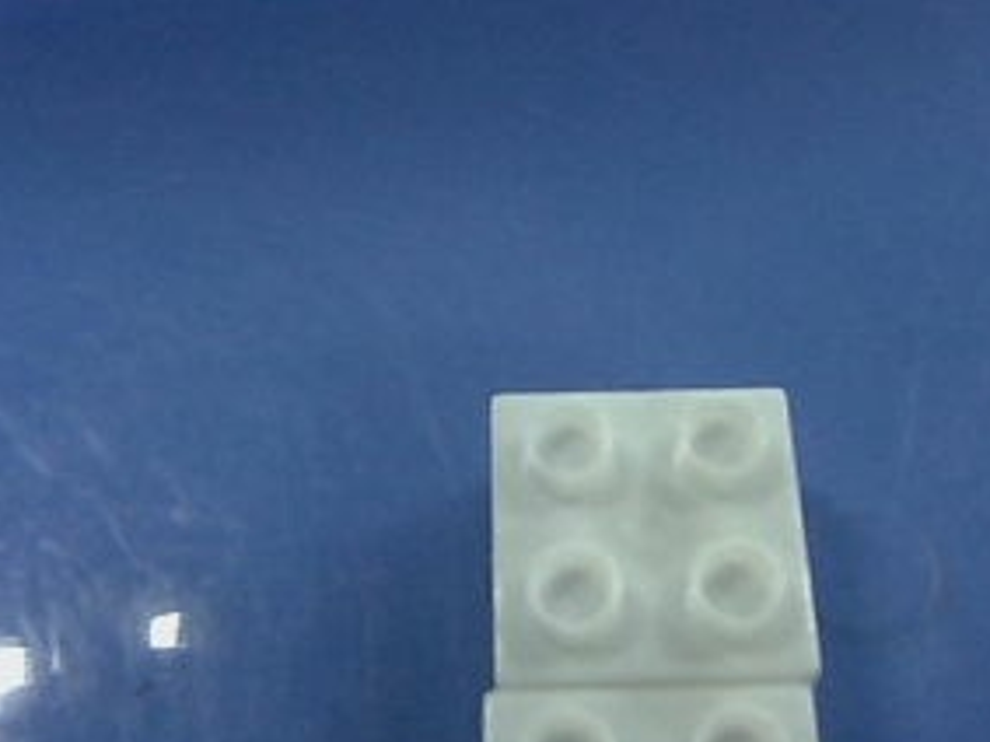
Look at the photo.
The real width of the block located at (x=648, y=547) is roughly 3 cm.
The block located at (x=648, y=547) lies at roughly 17 cm from the camera.
